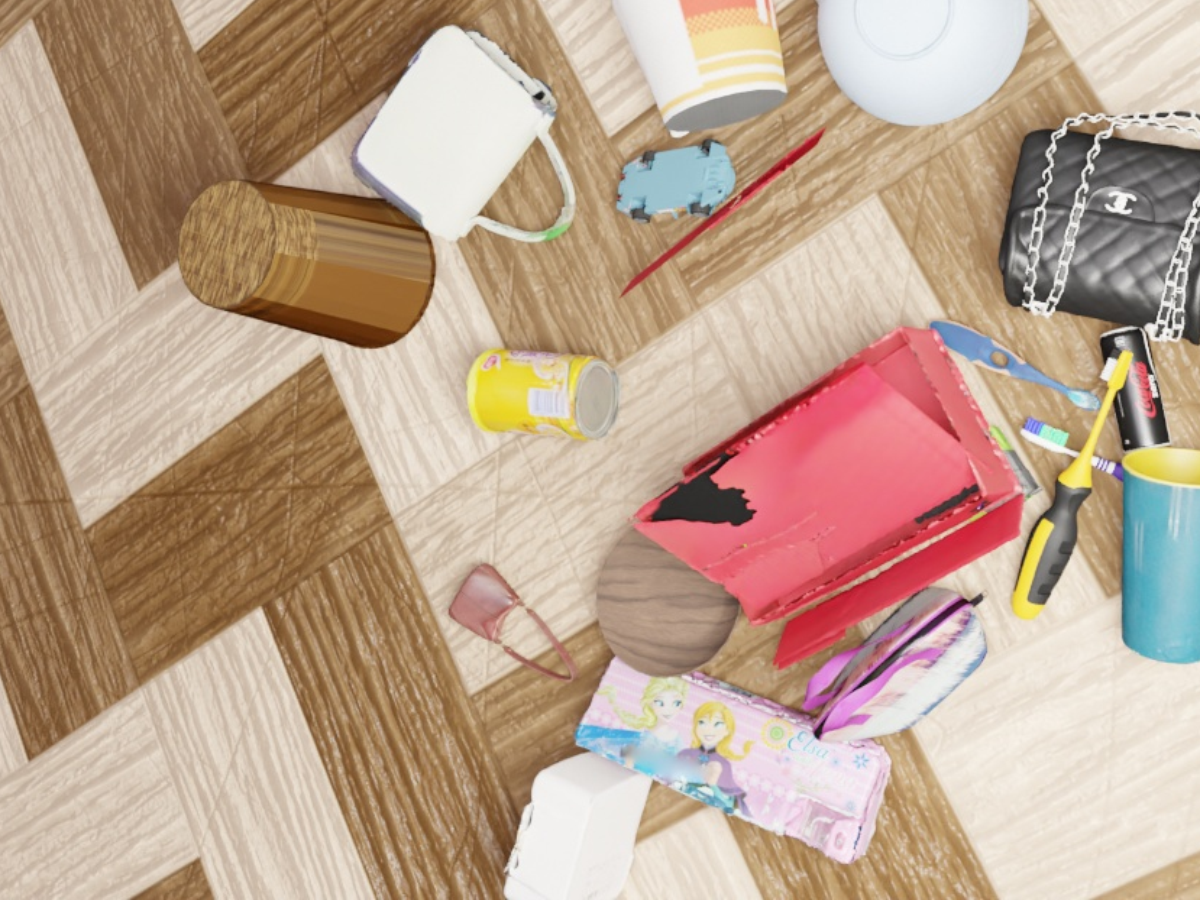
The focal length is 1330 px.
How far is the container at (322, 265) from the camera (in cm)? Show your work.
Endpoints: (181, 225), (432, 293)
True size ≈ 21.2 cm
Size in the image = √((432 − 181)² + (293 − 225)²) = 260 px
Depth = focal length × true size / size in the image = 1330 × 21.2 / 260 = 108.4 cm
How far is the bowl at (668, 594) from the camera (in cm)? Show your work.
Endpoints: (599, 568), (721, 649)
True size ≈ 11.0 cm
Size in the image = √((721 − 599)² + (649 − 568)²) = 146 px
Depth = focal length × true size / size in the image = 1330 × 11.0 / 146 = 100.2 cm
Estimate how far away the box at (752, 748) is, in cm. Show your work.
Endpoints: (596, 691), (877, 814)
True size ≈ 22.3 cm
Size in the image = √((877 − 596)² + (814 − 691)²) = 307 px
Depth = focal length × true size / size in the image = 1330 × 22.3 / 307 = 96.6 cm
